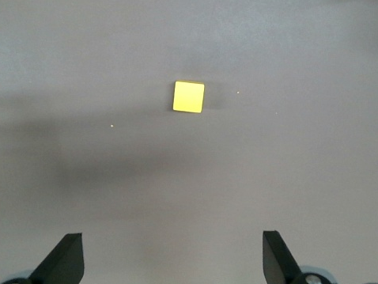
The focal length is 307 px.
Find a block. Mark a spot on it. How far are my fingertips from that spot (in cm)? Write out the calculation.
Where the fingertips would meet: pixel (173, 237), depth: about 16.4 cm
Block: pixel (189, 96), depth: about 52.0 cm
Forward = object depth - fingertip depth = 52.0 - 16.4 = 35.6 cm
Right of the fingertips: about 0.4 cm
Down from the fingertips: about -10.9 cm
Total distance = sqrt(forward^2 + right^2 + down^2) = sqrt(35.6^2 + 0.4^2 + (-10.9)^2) = 37.2 cm
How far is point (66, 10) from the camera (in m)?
0.540
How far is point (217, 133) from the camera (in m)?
0.583
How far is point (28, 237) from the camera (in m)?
0.637
